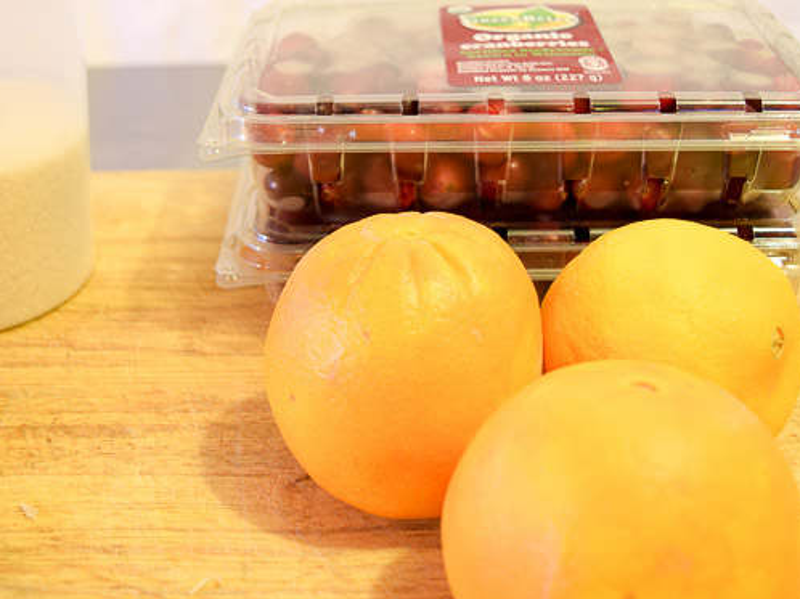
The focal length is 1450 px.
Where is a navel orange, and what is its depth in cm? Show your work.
Location: (399, 354)
Edges: (328, 488), (466, 219)
Size in pixels = √((466 - 328)² + (488 - 219)²) = 302 px
Actual size ≈ 7.6 cm
Depth = focal length × actual size / size in pixels = 1450 × 7.6 / 302 = 36.5 cm
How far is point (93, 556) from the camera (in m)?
0.39
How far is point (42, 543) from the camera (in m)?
0.40
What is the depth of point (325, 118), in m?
0.46
